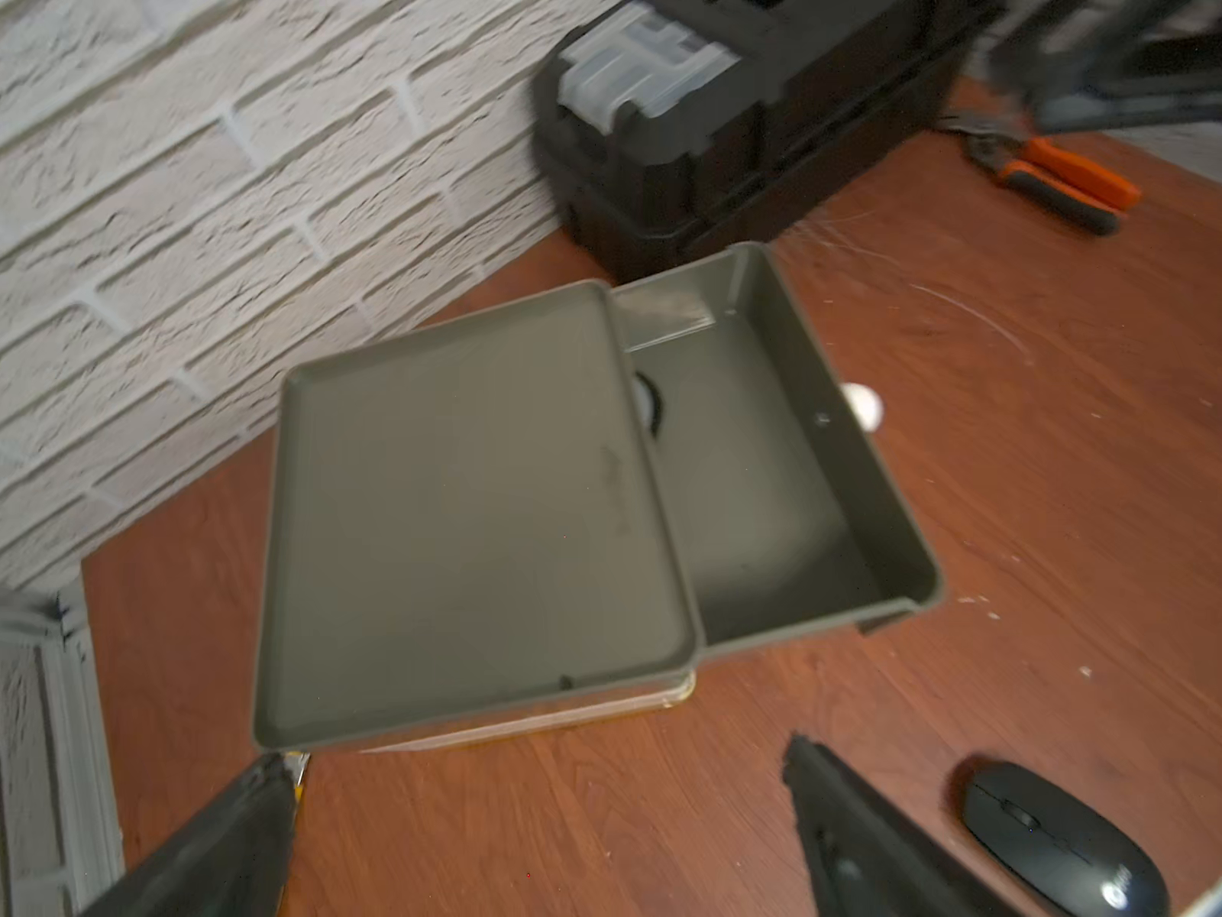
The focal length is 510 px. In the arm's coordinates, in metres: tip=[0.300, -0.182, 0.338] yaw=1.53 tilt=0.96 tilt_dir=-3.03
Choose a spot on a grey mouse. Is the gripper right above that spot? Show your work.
Grey mouse: pixel (1039, 829)
Going straight down, the gripper lands at: (640, 756)
Gap right in the picture ≈ 0.233 m
Gap up in the picture ≈ -0.037 m
Picture right, in the arm's axes = (cos(yaw), sin(yaw)) = (cos(1.53), sin(1.53)) = (0.041, 0.999)
Picture up, in the arm's axes = (-sin(yaw), cos(yaw)) = (-0.999, 0.041)
Move = gap right × picture right + gap up × picture up = 0.233 × (0.041, 0.999) + (-0.037) × (-0.999, 0.041) = (0.047, 0.231) m
Target = tip + move = (0.300, -0.182) + (0.047, 0.231) = (0.347, 0.049) m
Distance to move = √(0.047² + 0.231²) = 0.236 m
Lined up (within 0.02 m)? 0.236 ≥ 0.02, so no
